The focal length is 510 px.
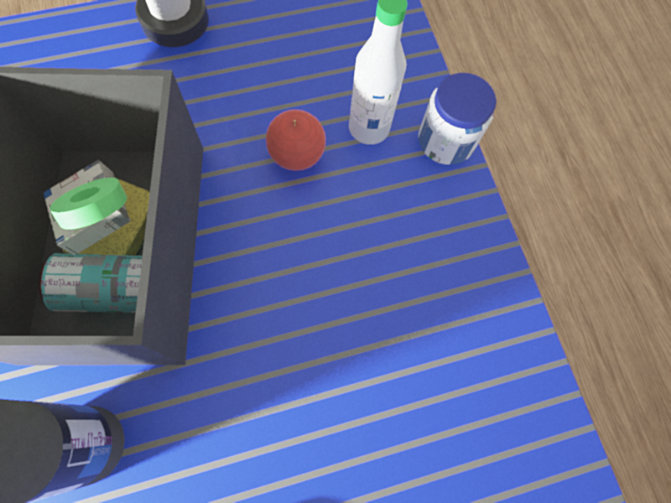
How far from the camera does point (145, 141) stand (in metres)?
0.686

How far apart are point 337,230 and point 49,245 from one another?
37.6cm

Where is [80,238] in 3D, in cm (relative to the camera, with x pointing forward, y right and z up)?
(56.4, -28.2, 1.4)

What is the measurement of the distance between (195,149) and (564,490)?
617 mm

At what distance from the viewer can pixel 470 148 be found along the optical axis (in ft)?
2.277

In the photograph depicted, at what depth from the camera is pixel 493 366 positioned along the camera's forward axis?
0.642 m

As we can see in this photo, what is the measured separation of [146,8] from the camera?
75.2 cm

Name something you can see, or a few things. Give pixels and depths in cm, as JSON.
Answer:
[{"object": "can", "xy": [90, 282], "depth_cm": 55.9}, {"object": "jar", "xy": [456, 117], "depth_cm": 63.3}, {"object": "bottle", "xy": [378, 75], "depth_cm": 59.7}]

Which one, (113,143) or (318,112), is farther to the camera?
(318,112)

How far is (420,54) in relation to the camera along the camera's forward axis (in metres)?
0.789

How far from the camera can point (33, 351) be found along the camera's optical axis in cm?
50.2

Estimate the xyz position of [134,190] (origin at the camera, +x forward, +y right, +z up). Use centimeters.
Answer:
(65.6, -25.8, 7.8)

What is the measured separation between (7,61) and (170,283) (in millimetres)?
479

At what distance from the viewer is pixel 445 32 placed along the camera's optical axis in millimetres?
1713

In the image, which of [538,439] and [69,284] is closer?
[69,284]

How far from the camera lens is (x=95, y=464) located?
524 millimetres

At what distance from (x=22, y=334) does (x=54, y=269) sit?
0.385 feet

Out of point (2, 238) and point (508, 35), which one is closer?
point (2, 238)
